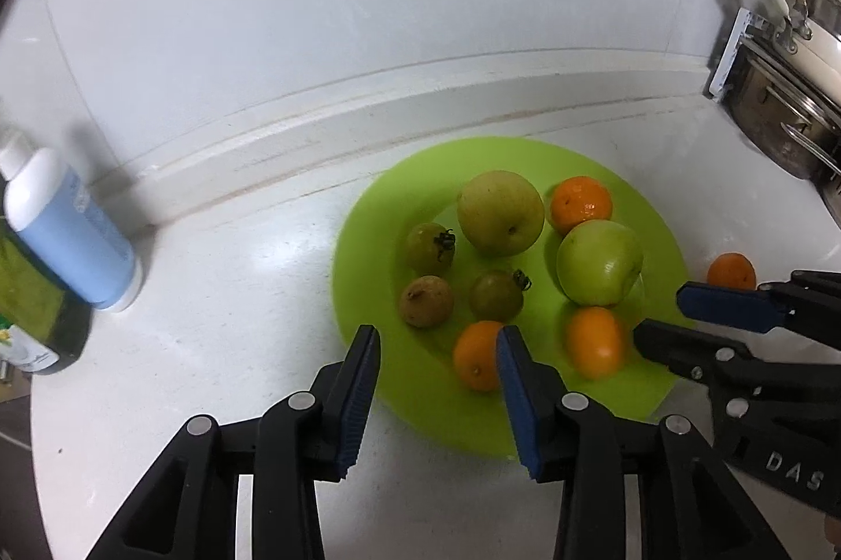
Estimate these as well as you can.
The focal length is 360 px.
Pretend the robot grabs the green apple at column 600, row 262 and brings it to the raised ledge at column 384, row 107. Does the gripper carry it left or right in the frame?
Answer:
Left.
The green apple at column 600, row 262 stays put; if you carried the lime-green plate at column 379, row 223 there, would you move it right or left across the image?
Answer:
Right.
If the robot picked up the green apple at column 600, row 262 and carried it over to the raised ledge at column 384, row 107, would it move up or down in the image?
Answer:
Up.
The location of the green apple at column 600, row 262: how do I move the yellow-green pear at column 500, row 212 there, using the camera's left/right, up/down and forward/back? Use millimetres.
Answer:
Right: 48 mm, down: 25 mm and back: 21 mm.
